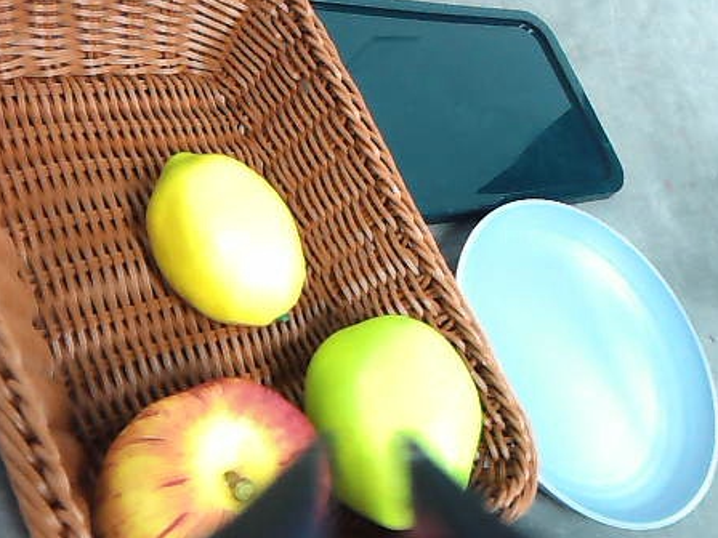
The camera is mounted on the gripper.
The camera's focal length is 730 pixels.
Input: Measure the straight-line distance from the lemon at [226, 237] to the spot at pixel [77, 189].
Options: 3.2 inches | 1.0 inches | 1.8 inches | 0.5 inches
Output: 3.2 inches
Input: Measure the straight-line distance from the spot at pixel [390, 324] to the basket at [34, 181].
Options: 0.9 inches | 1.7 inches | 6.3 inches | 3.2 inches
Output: 6.3 inches
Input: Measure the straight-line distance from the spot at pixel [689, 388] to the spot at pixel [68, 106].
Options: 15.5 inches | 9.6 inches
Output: 15.5 inches
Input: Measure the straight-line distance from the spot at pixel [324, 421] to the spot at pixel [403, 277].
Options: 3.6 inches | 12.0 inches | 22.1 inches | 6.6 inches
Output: 3.6 inches
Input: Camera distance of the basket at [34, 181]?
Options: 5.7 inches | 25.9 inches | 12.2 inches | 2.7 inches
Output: 12.2 inches
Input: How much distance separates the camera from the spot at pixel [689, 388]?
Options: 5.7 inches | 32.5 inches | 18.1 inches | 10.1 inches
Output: 18.1 inches
